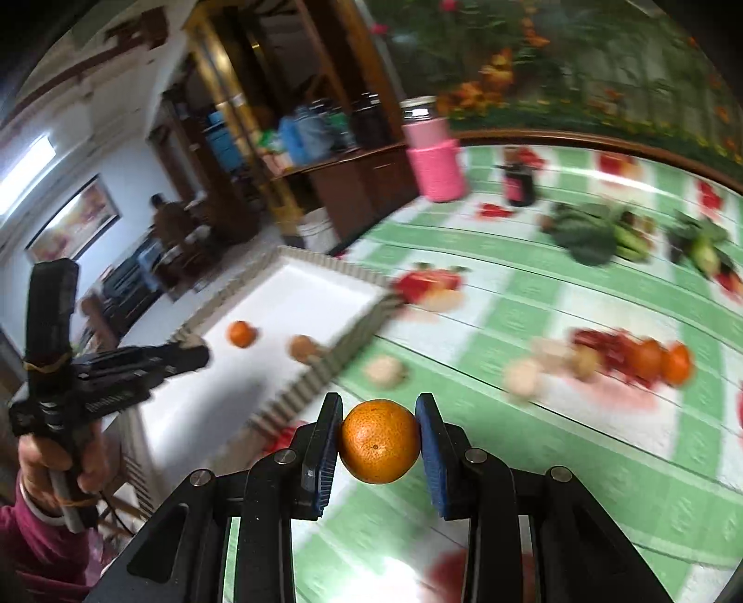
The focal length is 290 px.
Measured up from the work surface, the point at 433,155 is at 4 in.
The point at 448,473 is 4 in above the work surface.
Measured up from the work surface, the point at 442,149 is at 4 in.
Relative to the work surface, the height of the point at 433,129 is 5 in.
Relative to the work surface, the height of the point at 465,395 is 0 in.
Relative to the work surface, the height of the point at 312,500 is 5 in.
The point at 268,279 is 1 in above the work surface.
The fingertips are 3 in off the work surface.
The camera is 7 in above the work surface.
